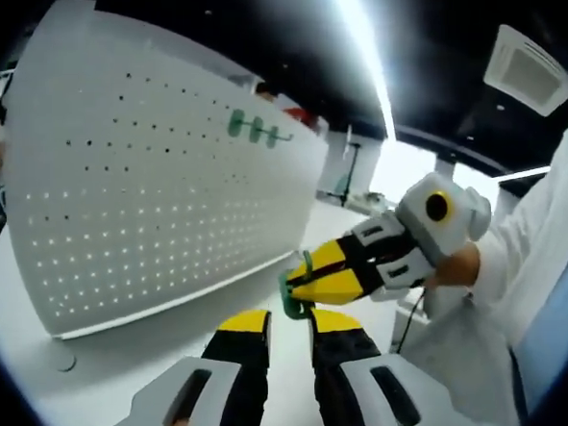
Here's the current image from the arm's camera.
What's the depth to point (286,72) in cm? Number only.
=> 318
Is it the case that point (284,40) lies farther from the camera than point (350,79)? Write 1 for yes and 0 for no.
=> 0
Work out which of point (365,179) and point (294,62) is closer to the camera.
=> point (294,62)
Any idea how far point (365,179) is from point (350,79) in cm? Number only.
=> 263
